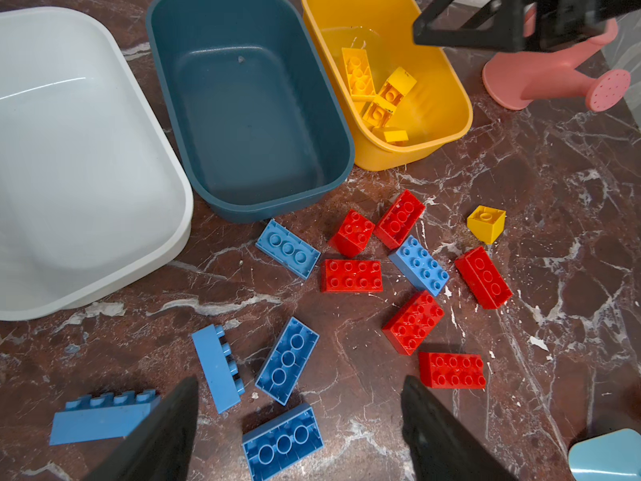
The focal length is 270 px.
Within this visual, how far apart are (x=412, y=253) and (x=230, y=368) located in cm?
22.3

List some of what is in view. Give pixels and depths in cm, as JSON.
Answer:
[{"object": "blue brick", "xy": [282, 443], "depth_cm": 23.0}]

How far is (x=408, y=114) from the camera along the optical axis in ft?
1.314

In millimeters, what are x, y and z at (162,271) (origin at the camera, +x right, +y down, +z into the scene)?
(-155, 28, 251)

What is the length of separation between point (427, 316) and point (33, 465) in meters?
0.365

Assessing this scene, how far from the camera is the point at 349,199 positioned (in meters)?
0.336

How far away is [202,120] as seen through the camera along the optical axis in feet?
0.989

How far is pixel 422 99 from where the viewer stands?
1.294 feet

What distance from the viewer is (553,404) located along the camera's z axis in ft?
1.119

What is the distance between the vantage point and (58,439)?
0.175 m

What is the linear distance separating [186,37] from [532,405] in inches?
22.31

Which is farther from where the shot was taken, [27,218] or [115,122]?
[115,122]

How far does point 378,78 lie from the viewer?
0.403 meters

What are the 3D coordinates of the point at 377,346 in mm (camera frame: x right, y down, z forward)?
(60, 106, 297)

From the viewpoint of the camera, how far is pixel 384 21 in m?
0.405

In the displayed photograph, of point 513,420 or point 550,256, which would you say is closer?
point 513,420

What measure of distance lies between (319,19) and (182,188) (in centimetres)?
31.6

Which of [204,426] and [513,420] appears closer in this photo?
[204,426]
